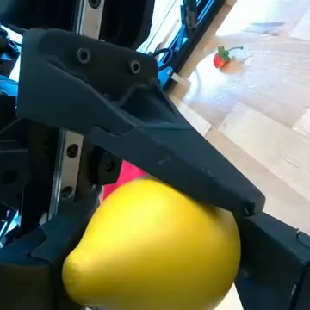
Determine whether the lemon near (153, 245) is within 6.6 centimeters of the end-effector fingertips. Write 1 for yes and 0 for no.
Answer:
1
